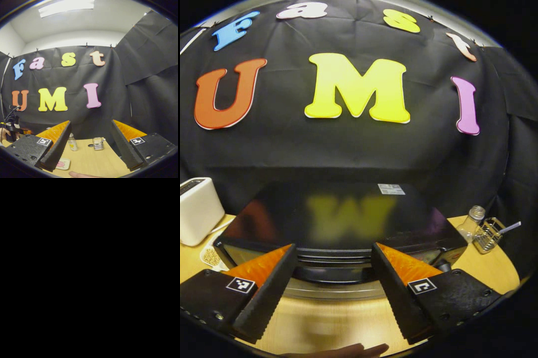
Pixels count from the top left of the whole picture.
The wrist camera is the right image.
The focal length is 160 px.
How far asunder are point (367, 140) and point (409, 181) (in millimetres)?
211

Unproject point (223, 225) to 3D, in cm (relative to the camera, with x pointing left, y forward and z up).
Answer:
(39.4, 32.2, -15.7)

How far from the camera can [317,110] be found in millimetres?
407

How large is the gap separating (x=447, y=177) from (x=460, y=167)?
82 mm

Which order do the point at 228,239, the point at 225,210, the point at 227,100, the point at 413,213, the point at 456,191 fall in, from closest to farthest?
the point at 228,239 → the point at 413,213 → the point at 227,100 → the point at 225,210 → the point at 456,191

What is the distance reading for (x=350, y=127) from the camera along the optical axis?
439mm

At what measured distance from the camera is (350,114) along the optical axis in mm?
428

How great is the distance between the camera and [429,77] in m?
0.412

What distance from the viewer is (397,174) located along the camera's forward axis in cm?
50.3

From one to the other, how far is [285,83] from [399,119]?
1.216 feet

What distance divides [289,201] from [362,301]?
23.3 cm

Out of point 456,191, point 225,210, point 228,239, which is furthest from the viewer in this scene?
point 456,191

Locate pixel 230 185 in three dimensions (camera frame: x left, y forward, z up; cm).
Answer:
(42.5, 40.6, -2.2)

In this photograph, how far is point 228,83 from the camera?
0.294 m

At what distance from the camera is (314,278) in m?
0.135

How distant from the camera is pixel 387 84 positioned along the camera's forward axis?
16.16 inches

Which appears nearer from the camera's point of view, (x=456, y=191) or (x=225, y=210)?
(x=225, y=210)

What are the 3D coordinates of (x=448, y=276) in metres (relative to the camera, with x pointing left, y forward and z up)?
(-0.059, 0.069, -0.067)

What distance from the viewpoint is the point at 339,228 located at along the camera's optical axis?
174 millimetres

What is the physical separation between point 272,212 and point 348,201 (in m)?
0.113

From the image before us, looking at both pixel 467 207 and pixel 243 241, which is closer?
pixel 243 241

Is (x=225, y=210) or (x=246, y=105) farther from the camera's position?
(x=225, y=210)

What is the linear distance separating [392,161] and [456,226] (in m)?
0.360
